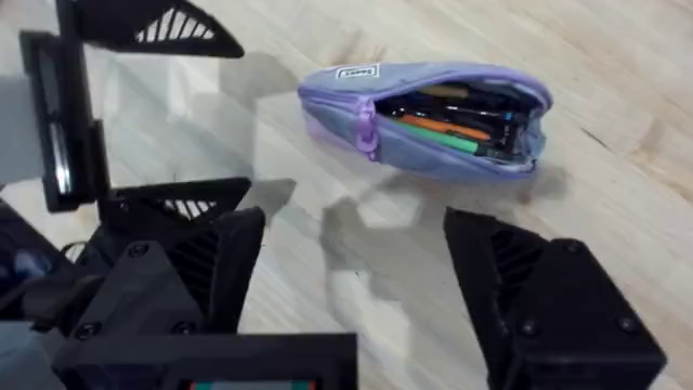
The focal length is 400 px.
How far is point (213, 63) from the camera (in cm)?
43.2
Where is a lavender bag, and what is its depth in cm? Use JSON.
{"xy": [433, 80], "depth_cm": 29.4}
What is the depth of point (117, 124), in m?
0.453
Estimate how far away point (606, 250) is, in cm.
37.3
